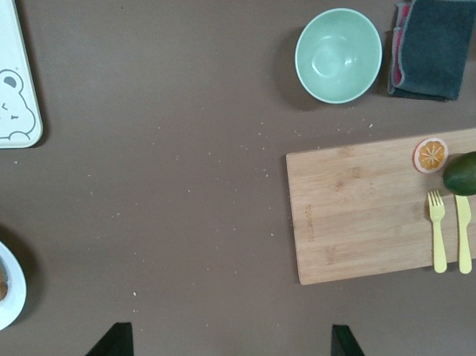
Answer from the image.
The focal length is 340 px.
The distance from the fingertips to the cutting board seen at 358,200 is 18 inches.
